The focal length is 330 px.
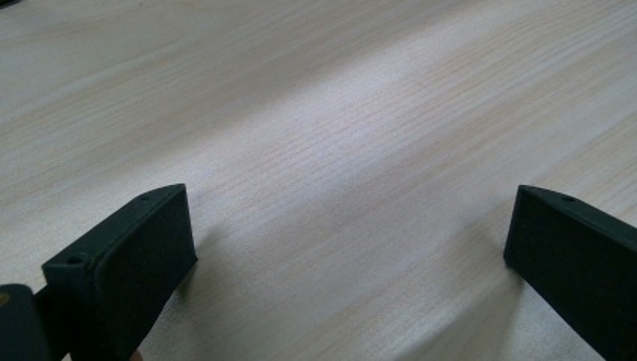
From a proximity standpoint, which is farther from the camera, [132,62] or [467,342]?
[132,62]

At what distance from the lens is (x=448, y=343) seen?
0.300 ft

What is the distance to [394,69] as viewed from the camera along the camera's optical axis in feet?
0.44

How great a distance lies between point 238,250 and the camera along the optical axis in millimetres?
103

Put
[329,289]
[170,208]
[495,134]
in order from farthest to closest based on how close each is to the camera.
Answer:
1. [495,134]
2. [329,289]
3. [170,208]

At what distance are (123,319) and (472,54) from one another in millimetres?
151

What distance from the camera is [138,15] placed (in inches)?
5.80

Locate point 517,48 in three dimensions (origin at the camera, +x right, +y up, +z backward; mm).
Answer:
(86, 57, -139)

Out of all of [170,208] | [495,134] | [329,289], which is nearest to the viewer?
[170,208]

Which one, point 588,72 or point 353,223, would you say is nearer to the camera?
point 353,223

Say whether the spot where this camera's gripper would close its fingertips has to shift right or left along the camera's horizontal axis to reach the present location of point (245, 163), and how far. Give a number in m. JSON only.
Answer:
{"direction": "left", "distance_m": 0.036}

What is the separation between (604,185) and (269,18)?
147 mm

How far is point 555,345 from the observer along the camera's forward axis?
0.09 metres

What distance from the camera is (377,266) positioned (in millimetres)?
101

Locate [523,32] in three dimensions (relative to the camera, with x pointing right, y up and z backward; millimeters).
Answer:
(91, 66, -143)

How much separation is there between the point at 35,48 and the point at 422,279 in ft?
0.59

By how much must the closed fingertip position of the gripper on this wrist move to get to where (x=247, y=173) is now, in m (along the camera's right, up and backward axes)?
(-0.035, 0.010, -0.001)

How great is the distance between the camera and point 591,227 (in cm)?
6.4

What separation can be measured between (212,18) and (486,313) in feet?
0.52

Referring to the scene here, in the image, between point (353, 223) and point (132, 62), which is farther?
point (132, 62)

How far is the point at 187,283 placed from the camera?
9.8 centimetres

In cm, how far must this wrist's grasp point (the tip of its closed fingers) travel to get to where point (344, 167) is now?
1.2

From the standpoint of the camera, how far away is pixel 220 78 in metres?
0.13

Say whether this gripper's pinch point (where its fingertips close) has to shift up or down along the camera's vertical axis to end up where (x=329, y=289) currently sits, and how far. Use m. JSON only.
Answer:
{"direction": "down", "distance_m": 0.025}

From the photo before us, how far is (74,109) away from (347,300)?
12.4cm

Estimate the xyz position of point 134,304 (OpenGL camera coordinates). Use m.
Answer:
(-0.037, -0.025, -0.064)
